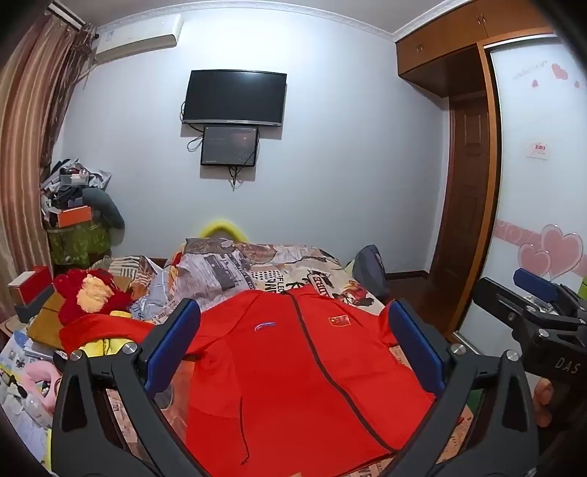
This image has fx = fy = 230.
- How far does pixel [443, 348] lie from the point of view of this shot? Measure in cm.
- ~6.6 cm.
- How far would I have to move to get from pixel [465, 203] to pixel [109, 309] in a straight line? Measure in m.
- ~2.553 m.
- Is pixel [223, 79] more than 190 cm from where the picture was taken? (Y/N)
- N.
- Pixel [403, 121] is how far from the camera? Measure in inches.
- ~67.6 in.
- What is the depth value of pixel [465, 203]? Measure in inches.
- ~65.5 in.
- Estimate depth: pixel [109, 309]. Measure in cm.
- ~49.5 cm.
